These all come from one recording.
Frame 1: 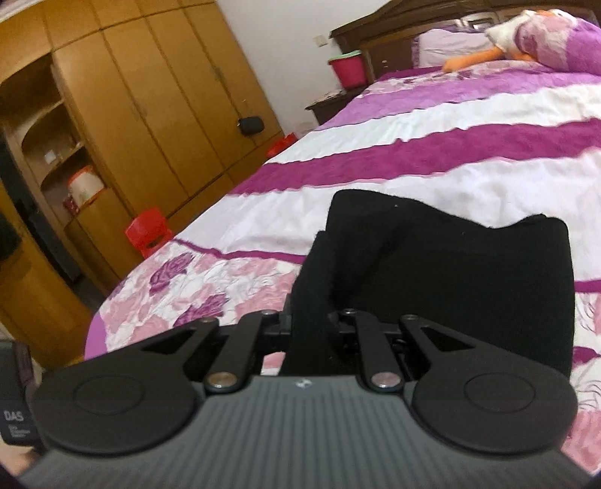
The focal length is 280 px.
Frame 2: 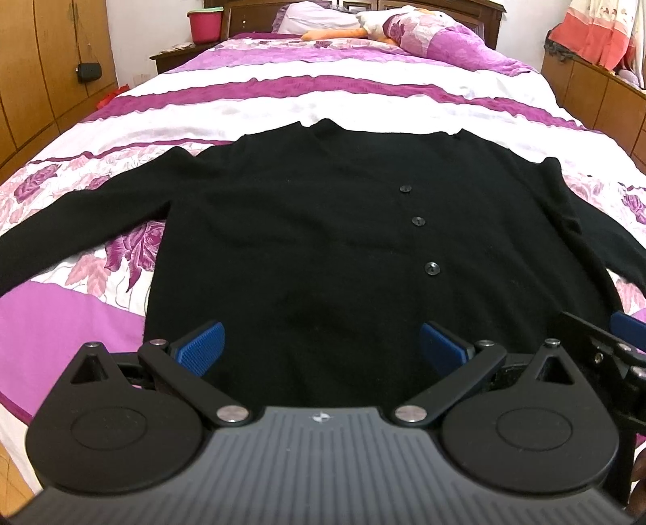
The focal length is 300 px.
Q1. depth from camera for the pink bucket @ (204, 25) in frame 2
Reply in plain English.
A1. The pink bucket @ (204, 25) in frame 2 sits 1.46 metres from the camera.

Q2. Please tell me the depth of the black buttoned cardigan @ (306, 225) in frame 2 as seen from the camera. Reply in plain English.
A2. The black buttoned cardigan @ (306, 225) in frame 2 has a depth from the camera of 0.25 metres.

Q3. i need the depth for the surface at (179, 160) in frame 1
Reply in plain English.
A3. The camera is separated from the surface at (179, 160) in frame 1 by 1.84 metres.

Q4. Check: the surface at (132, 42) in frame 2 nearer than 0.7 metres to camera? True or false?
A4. False

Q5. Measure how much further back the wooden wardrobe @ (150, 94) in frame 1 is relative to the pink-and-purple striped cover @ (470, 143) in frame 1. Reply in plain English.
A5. The depth gap between the pink-and-purple striped cover @ (470, 143) in frame 1 and the farther wooden wardrobe @ (150, 94) in frame 1 is 1.22 metres.

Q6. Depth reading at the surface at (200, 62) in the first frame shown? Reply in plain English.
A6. The surface at (200, 62) in the first frame shown lies at roughly 1.89 metres from the camera.

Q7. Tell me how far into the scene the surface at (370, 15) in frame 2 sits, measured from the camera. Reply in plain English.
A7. Seen from the camera, the surface at (370, 15) in frame 2 lies at a depth of 1.21 metres.

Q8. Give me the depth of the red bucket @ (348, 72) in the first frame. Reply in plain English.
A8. The camera sees the red bucket @ (348, 72) in the first frame at a depth of 1.70 metres.

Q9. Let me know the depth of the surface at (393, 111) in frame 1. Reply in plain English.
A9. The camera sees the surface at (393, 111) in frame 1 at a depth of 0.85 metres.

